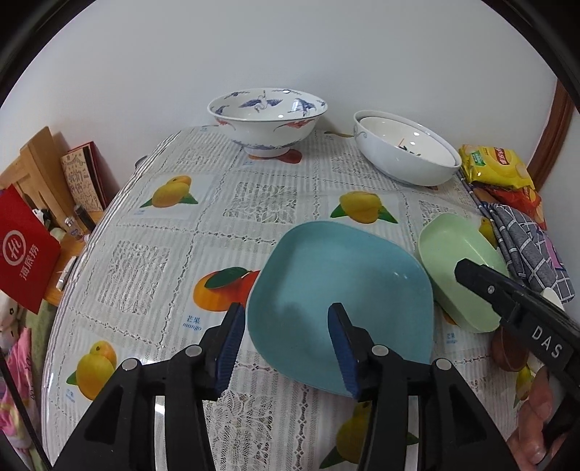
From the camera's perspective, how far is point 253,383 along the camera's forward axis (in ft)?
0.478

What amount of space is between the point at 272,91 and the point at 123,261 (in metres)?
0.365

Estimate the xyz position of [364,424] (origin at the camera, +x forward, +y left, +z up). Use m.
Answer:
(0.126, -0.060, -0.133)

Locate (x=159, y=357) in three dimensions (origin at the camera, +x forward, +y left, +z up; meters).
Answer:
(0.149, 0.106, -0.088)

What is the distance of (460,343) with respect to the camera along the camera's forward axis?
161mm

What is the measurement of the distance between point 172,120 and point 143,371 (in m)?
0.504

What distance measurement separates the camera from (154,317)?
169 millimetres

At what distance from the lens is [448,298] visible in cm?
15.8

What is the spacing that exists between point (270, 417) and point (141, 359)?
0.117 metres

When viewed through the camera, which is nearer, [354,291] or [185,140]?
[354,291]

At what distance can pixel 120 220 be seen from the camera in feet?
0.766

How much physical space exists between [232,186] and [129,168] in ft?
1.449

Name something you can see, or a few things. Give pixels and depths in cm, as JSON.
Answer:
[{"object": "bench", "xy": [152, 232], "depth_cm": 22.4}, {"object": "blue plate", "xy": [341, 290], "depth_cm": 18.4}]

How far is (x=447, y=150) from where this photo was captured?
0.291m

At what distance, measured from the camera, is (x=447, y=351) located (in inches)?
6.20

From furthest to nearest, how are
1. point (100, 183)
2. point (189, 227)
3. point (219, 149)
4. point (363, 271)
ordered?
point (100, 183) > point (219, 149) > point (189, 227) > point (363, 271)

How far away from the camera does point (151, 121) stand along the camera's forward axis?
379mm

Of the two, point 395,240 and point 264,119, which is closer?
point 395,240
